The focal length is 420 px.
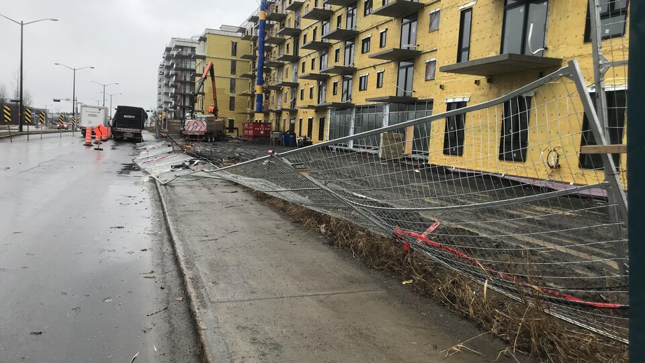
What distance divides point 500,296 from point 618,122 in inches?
70.0

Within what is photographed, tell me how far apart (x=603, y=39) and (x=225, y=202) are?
23.2ft

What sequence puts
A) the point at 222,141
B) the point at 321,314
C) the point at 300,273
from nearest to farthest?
the point at 321,314
the point at 300,273
the point at 222,141

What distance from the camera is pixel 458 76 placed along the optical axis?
17891 mm

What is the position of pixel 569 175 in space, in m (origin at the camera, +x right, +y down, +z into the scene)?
(2.23, -0.05, 3.77)

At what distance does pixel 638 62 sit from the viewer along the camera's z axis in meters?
1.07

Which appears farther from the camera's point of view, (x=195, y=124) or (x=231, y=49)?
(x=231, y=49)

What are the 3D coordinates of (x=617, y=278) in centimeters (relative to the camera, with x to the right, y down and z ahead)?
(239, 79, 338)

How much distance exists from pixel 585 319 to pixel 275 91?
179ft

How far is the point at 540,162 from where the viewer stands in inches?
135

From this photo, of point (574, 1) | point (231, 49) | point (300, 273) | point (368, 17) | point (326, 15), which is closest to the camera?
point (300, 273)

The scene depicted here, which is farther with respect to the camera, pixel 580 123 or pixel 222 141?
pixel 222 141

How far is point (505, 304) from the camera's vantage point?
11.6 ft

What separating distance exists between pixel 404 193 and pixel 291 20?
50007mm

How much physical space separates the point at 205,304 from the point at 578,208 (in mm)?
3379

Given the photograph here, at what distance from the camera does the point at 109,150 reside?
23.3 metres

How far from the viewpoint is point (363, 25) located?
33000 millimetres

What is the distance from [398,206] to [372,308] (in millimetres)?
1315

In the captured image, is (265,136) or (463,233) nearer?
(463,233)

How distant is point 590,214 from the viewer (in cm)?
335

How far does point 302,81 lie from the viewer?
151ft

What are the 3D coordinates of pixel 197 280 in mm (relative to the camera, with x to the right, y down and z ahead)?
(-1287, 1018, 4289)

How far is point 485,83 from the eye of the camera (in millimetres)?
16531
